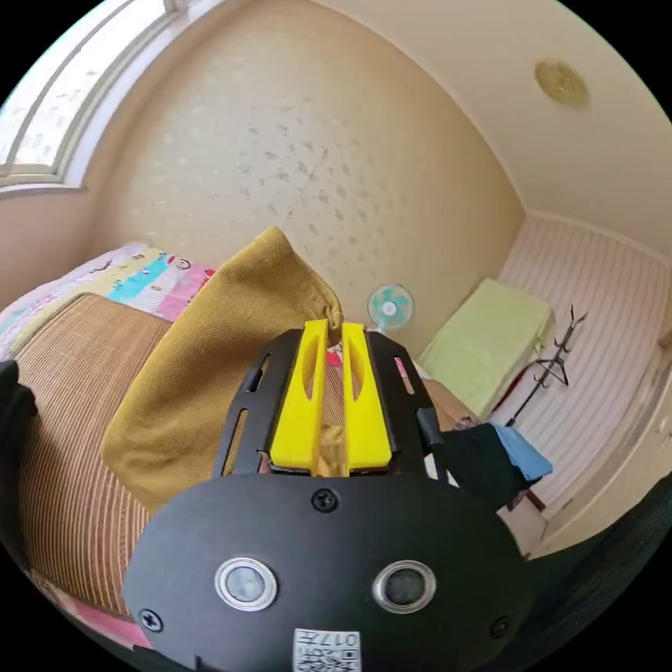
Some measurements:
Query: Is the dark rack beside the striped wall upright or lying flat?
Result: Standing upright
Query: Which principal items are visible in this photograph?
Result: The photograph shows a gripper with yellow fingers, a mustard-brown cloth, a bed with a brown striped mat, colourful bedding, a fan, an object under a pale green cover, a dark rack, a window and a ceiling fixture.
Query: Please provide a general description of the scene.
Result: The scene is a bedroom viewed through a wide-angle lens, with a black and yellow gripper in the foreground and a mustard-brown piece of fabric at its fingers. Beneath the fabric is a bed with a brown striped surface and colourful bedding, next to a beige patterned wall and a bright window. On the far side of the room are a fan, a pale green covered object and a dark rack against a striped wall.
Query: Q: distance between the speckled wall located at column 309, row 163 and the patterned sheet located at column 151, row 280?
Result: ~3.8 ft
